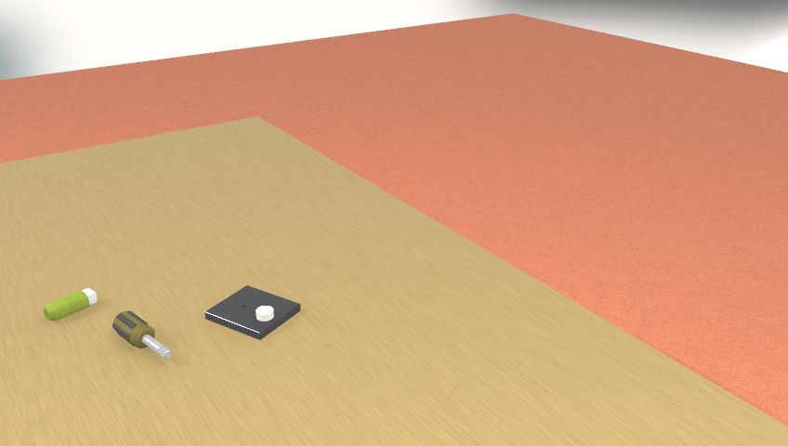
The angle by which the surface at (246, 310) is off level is 1 deg.
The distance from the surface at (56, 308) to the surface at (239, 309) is 17 cm.
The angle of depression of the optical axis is 25 deg.
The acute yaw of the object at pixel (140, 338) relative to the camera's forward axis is 47 deg.
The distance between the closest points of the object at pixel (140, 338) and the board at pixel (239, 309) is 5 cm.
